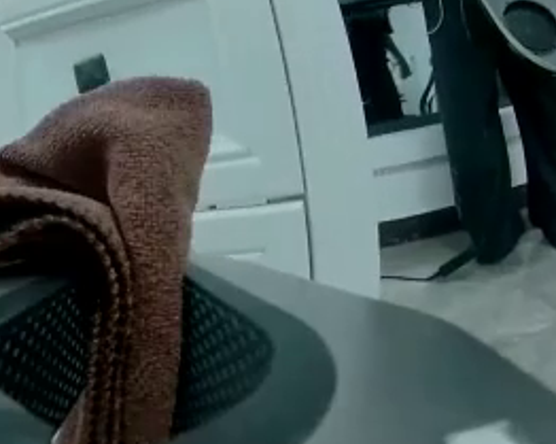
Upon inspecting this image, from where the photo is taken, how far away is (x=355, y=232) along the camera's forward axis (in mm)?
265

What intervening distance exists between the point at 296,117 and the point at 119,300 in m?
0.196

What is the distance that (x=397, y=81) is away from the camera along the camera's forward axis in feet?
4.703

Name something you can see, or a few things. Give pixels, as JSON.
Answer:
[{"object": "reddish-brown terry cloth", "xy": [92, 198]}]

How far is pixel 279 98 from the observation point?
0.768ft

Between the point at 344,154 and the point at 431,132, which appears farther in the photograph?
the point at 431,132

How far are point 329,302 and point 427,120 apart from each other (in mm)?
1413

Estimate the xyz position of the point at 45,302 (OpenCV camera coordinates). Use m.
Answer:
(-0.050, 0.023, 0.065)

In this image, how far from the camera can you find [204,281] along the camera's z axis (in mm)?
89

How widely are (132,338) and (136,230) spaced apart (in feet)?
0.100

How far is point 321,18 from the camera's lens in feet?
0.723

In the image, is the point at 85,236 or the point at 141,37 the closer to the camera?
the point at 85,236

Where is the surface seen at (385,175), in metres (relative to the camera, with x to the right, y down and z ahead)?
(0.389, -0.150, 1.232)

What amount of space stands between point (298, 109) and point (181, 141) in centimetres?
16.8

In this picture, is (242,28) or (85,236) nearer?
(85,236)

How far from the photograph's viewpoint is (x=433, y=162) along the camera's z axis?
123.6cm

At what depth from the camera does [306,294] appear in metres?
0.089

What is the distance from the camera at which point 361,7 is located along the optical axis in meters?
1.355
